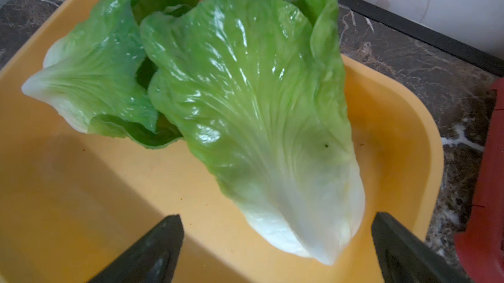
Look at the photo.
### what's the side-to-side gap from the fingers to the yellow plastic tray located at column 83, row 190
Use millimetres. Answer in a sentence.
Centering the tool tip on the yellow plastic tray located at column 83, row 190 calls for a sideways translation of 209 millimetres left.

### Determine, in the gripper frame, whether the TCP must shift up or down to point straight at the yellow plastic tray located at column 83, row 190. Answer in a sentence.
For pointing at the yellow plastic tray located at column 83, row 190, the required vertical shift in the end effector's frame is down.

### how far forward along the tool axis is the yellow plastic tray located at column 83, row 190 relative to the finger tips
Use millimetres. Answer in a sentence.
Along the tool axis, the yellow plastic tray located at column 83, row 190 sits beyond the tool tip by 91 millimetres.

